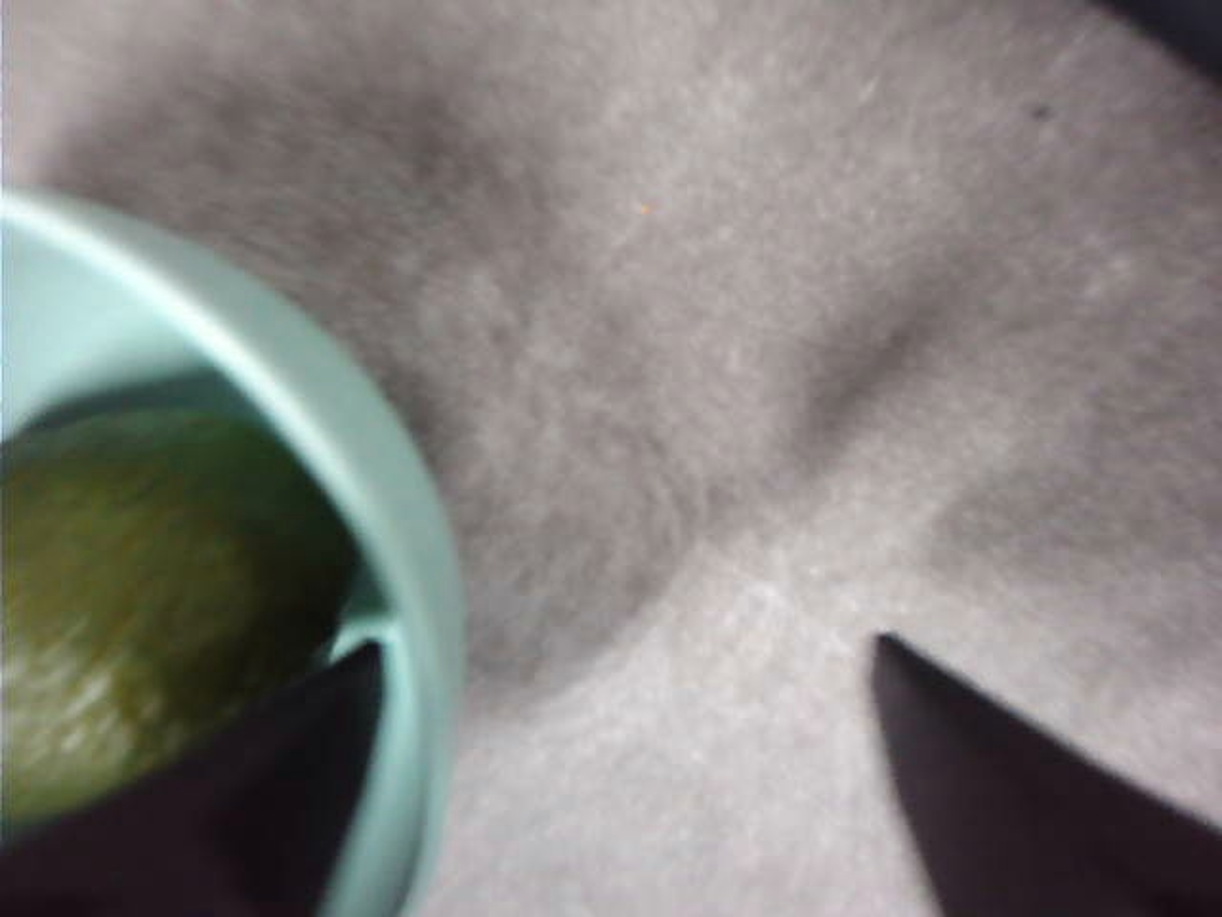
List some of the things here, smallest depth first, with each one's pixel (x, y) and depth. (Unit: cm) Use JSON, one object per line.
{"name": "green avocado", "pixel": [165, 572], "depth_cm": 10.4}
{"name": "light green bowl", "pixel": [104, 308], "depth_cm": 12.3}

